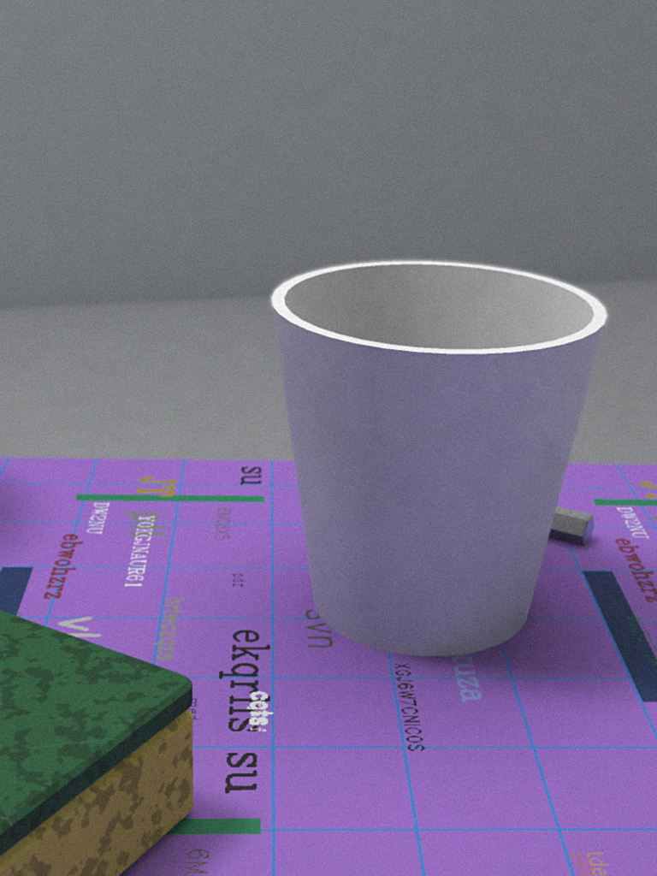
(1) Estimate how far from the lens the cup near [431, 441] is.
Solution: Roughly 30 cm.
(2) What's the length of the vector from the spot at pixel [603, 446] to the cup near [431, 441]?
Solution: Roughly 203 cm.
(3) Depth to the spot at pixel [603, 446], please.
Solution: Somewhere near 229 cm.
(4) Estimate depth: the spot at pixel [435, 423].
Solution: Looks like 30 cm.
